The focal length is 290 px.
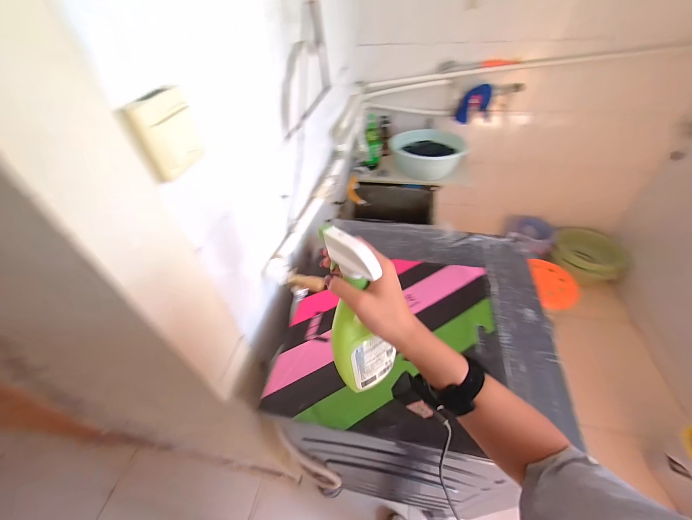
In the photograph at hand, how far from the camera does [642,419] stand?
1140 millimetres

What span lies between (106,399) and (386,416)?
1087 millimetres

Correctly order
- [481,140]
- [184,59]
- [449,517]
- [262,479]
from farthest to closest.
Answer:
[481,140] > [262,479] > [449,517] > [184,59]

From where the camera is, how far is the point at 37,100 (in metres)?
0.239

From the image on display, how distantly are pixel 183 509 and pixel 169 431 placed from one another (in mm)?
269

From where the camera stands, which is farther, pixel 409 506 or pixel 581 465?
pixel 409 506

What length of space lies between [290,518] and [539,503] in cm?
120.1

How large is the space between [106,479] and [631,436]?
8.843ft

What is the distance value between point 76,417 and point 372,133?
1685 mm

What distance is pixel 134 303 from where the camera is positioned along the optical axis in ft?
1.118

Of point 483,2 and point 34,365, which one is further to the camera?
point 483,2

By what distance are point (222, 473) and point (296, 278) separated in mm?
993

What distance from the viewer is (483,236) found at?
83.1cm

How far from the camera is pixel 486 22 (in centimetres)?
124.9

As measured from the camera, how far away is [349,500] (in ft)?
3.678

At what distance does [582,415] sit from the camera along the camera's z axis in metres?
1.322

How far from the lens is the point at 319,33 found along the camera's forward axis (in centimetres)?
84.8

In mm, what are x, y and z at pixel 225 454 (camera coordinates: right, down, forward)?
(-471, 763, 1156)

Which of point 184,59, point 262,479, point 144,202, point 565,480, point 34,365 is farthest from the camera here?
point 262,479

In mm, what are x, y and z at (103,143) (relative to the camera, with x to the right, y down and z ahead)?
(-242, -116, 294)

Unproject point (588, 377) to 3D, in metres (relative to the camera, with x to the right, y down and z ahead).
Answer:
(1.080, 0.523, 1.311)

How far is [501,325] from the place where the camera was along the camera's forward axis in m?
0.657

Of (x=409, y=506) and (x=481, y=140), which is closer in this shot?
(x=409, y=506)
